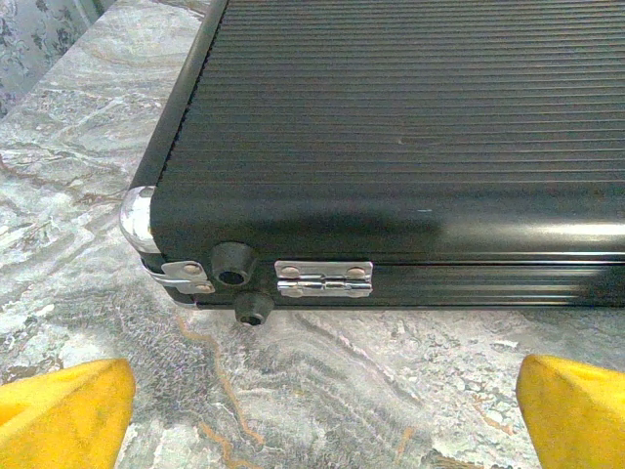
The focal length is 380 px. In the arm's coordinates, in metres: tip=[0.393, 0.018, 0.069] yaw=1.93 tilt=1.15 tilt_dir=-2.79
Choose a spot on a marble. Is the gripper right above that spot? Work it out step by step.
Marble: pixel (313, 388)
Going straight down, the gripper lands at: (317, 430)
Gap right in the image ≈ -0.002 m
Gap up in the image ≈ 0.015 m
Image right, in the arm's axes = (cos(yaw), sin(yaw)) = (cos(1.93), sin(1.93)) = (-0.352, 0.936)
Image up, in the arm's axes = (-sin(yaw), cos(yaw)) = (-0.936, -0.352)
Move = gap right · image right + gap up · image up = -0.002 · (-0.352, 0.936) + 0.015 · (-0.936, -0.352) = (-0.013, -0.007) m
Goal = tip + move = (0.393, 0.018) + (-0.013, -0.007) = (0.380, 0.011) m
Distance to move = √((-0.013)² + (-0.007)²) = 0.015 m
Lined up (within 0.02 m)? 0.015 < 0.02, so yes
